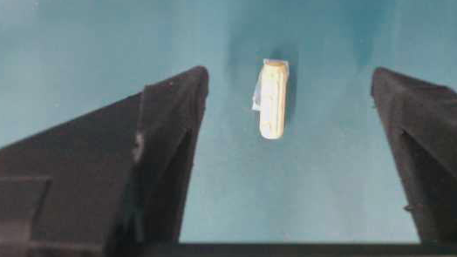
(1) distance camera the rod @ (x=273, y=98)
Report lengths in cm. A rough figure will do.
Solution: 15 cm
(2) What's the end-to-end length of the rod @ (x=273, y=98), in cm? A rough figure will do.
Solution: 2 cm
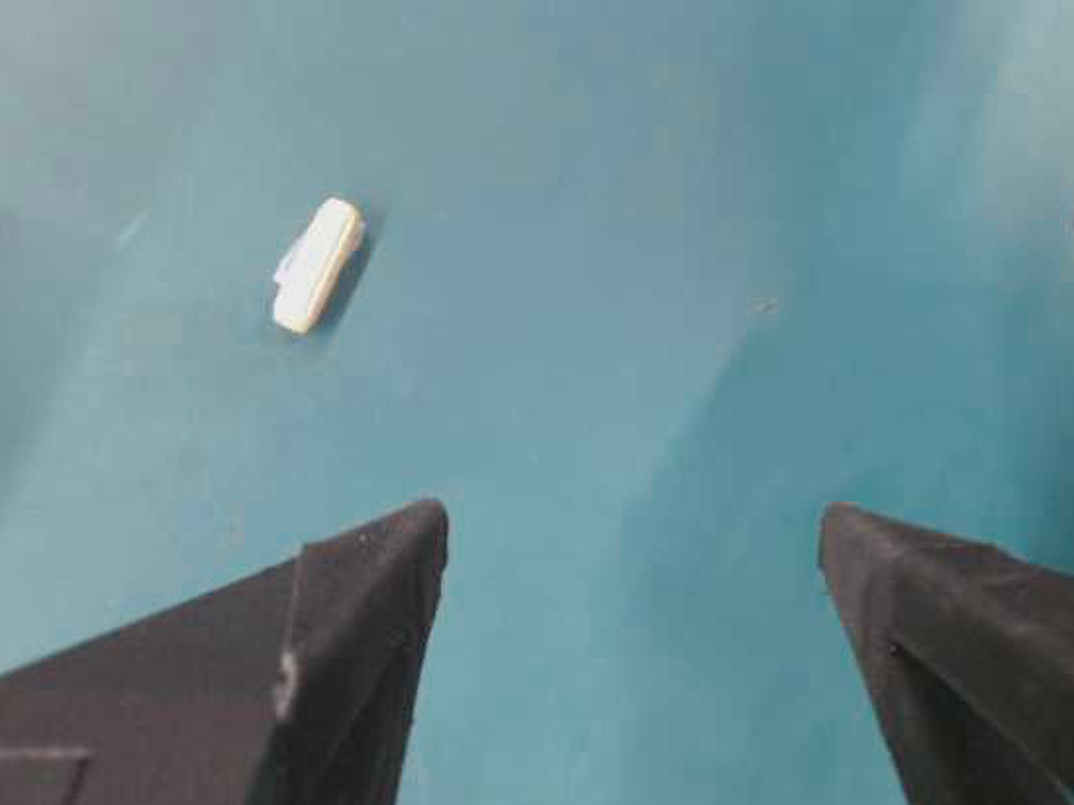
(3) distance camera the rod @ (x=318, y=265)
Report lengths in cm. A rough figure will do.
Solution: 21 cm
